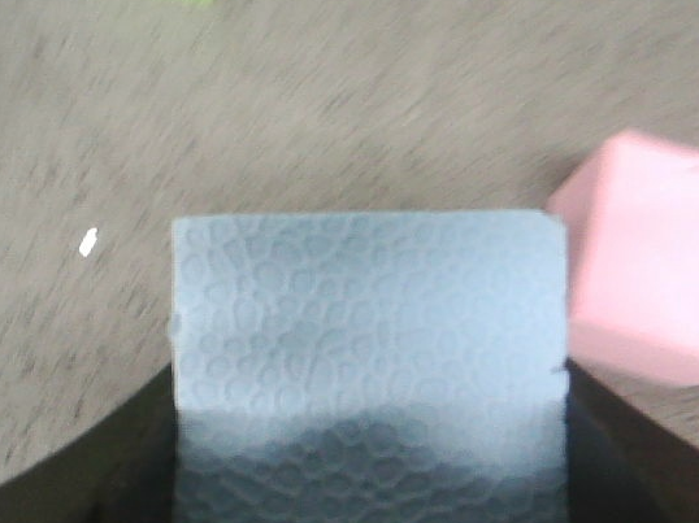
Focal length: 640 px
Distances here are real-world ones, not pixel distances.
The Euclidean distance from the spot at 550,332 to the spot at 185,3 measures 24 cm.
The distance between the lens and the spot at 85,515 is 7 cm.
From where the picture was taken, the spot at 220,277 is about 9 cm away.
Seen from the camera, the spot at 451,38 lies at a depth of 27 cm.
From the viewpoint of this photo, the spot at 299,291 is 9 cm away.
